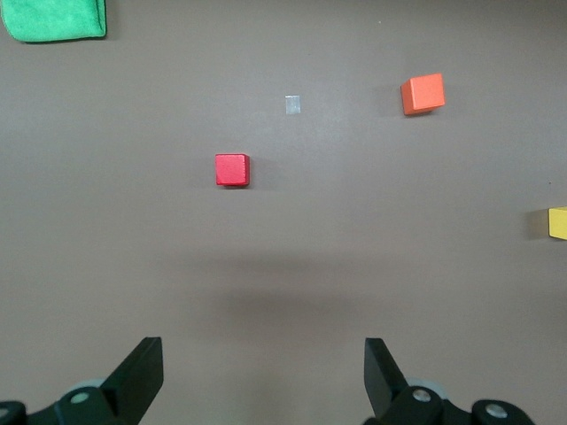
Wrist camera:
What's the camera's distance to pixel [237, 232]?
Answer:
612 mm
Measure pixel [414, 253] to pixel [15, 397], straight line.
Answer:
807 mm
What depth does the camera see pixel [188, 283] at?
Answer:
626 mm
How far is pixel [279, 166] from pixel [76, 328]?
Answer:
489 mm
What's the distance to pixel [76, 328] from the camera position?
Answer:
643 mm
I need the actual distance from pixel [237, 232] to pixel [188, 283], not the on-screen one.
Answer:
133 mm
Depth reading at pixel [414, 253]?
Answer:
608 mm
